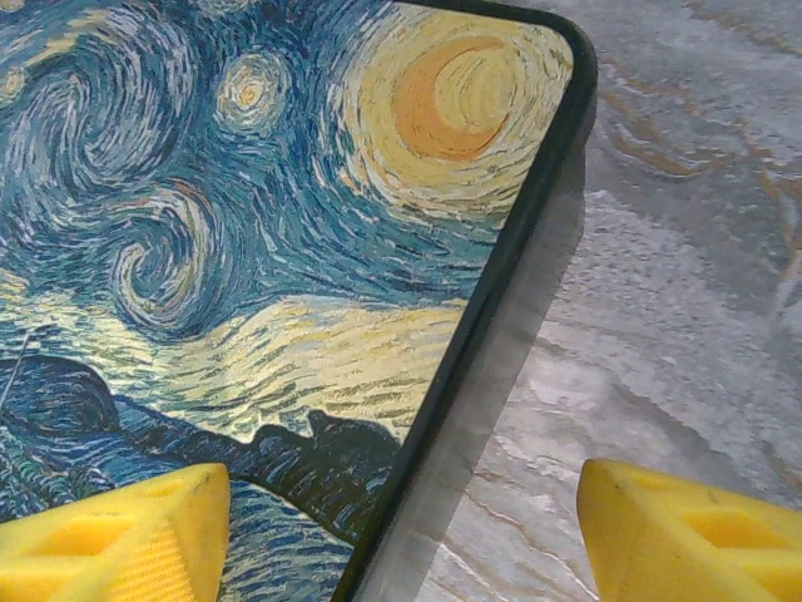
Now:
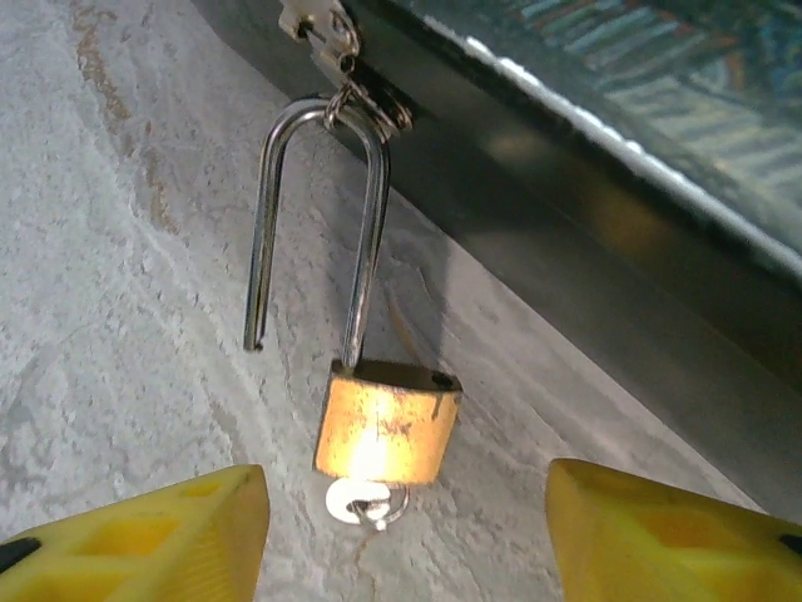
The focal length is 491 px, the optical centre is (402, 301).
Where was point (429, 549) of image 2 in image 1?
out of view
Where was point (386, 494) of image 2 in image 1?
out of view
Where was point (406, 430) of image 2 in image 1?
out of view
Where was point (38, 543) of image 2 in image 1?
on the gripper
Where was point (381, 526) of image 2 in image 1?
out of view
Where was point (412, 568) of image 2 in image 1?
out of view
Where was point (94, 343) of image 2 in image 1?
out of view
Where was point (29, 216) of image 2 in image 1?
out of view
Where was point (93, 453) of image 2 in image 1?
out of view
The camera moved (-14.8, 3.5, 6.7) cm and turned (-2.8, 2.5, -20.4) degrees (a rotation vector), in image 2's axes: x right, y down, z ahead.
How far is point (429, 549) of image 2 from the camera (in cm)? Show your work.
Same point in image 1: out of view, so can't triangulate
Depth by eye ≈ 11.8 cm
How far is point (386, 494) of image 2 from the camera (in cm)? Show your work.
Same point in image 1: out of view, so can't triangulate
Depth by eye ≈ 12.3 cm
